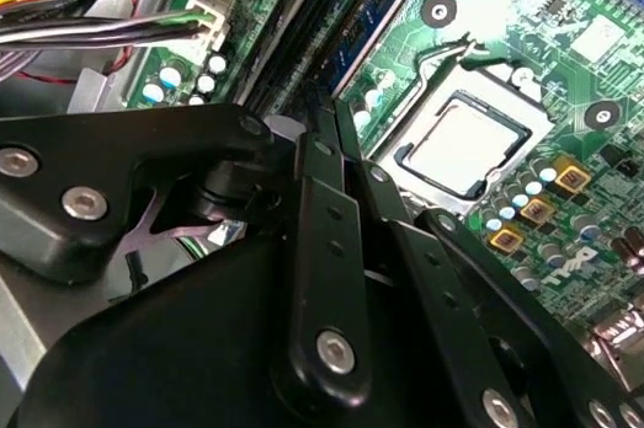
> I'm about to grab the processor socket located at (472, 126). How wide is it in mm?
59
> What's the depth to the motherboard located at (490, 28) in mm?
165
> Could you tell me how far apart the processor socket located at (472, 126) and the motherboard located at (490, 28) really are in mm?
35
